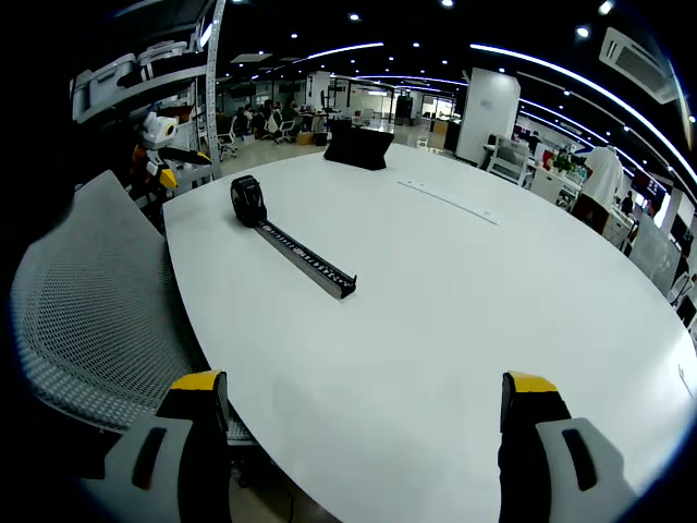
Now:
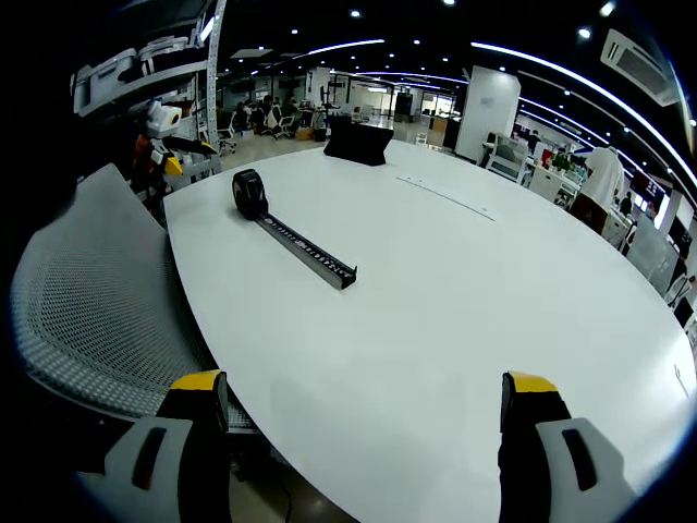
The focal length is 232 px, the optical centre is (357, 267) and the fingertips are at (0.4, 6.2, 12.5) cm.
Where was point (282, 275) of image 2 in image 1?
[280, 282]
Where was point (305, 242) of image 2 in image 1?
[304, 250]
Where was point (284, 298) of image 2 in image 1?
[282, 307]
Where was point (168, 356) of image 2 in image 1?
[165, 369]
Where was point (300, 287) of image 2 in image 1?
[298, 295]
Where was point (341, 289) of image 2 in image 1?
[341, 299]
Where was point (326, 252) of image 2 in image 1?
[325, 260]
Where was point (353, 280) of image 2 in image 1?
[352, 289]
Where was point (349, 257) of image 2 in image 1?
[348, 266]
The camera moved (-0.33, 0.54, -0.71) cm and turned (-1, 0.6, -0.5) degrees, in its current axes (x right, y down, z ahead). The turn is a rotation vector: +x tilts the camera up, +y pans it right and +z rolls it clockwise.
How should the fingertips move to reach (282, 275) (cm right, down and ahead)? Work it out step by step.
Same point in image 1: (280, 282)
Lens distortion: small
Corrected for the turn = (280, 282) rotated by (1, -0.6, 0.5) degrees = (277, 277)
Disparity in x = 277 − 282 = -5 px, too small to triangulate
Estimated depth ≈ 29.6 cm
Right of the camera ≈ -9.9 cm
Down from the camera ≈ 1.0 cm
From the fingertips = (right, down, depth) − fingertips = (-9.9, 1.0, 29.6) − (0.4, 6.2, 12.5) = (-10.3, -5.2, 17.1) cm
Between the fingers? no
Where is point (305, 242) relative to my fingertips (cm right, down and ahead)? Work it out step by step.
Same point in image 1: (304, 250)
Lens distortion: small
Corrected for the turn = (304, 250) rotated by (1, -0.6, 0.5) degrees = (302, 245)
Disparity in x = 302 − 305 = -3 px, too small to triangulate
Estimated depth ≈ 33.0 cm
Right of the camera ≈ -7.6 cm
Down from the camera ≈ -3.7 cm
From the fingertips = (right, down, depth) − fingertips = (-7.6, -3.7, 33.0) − (0.4, 6.2, 12.5) = (-8.0, -9.9, 20.5) cm
Between the fingers? no
